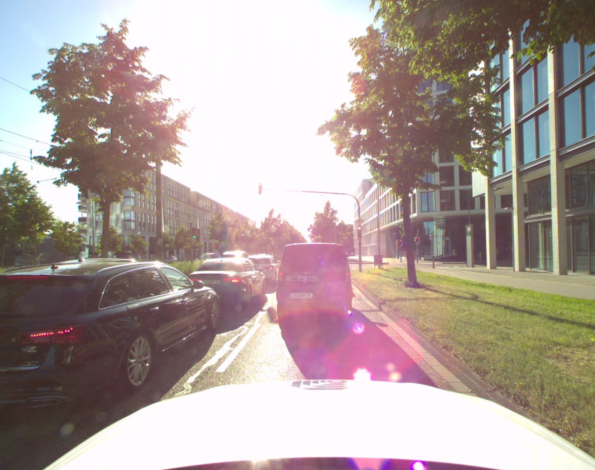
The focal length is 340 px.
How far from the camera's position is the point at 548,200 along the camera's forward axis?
23.8m

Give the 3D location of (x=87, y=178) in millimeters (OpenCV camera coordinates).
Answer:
(-7712, -2051, 13197)

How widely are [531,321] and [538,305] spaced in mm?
2396

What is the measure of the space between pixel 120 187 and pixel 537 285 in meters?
19.0

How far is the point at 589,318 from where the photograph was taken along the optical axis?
21.7ft

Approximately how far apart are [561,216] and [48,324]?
24457mm

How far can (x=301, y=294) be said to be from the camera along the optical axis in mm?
7603

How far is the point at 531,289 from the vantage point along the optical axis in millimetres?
12983

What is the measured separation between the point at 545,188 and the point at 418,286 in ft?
58.6

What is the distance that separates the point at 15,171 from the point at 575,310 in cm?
4595

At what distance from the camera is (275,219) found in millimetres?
68685

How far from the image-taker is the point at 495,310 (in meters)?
7.62

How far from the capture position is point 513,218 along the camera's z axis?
23872 mm

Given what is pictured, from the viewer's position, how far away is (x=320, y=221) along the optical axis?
2742 inches

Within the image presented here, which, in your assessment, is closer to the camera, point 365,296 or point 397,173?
point 365,296

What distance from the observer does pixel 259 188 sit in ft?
77.9

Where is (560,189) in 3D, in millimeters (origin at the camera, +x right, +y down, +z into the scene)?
(15818, -2667, 19675)

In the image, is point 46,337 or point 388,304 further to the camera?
point 388,304

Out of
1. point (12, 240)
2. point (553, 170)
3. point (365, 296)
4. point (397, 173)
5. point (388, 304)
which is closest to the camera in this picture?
point (388, 304)

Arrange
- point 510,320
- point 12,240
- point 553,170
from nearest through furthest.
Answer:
point 510,320 < point 553,170 < point 12,240

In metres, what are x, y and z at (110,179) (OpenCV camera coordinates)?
(-7.54, -2.20, 14.42)

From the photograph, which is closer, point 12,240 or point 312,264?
point 312,264

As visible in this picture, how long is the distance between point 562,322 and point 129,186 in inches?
666
